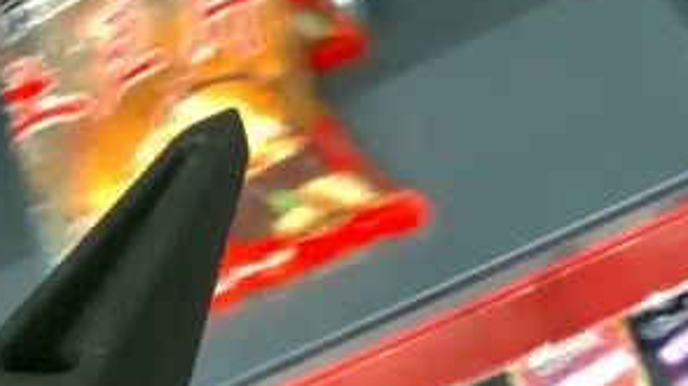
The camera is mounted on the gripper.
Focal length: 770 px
Estimate the distance from the camera to the spot at (x=134, y=76). 36.0 cm
Estimate depth: the spot at (x=361, y=242). 36.3 cm
In three-dimensional space, how far apart are the spot at (x=235, y=17) and the spot at (x=448, y=242)? 13.7 cm
What's the range from the camera to the spot at (x=216, y=373)? 36.9 cm
What distance is the spot at (x=3, y=183) from the camera at? 53.5 cm
distance from camera to the spot at (x=448, y=242)? 34.4 cm
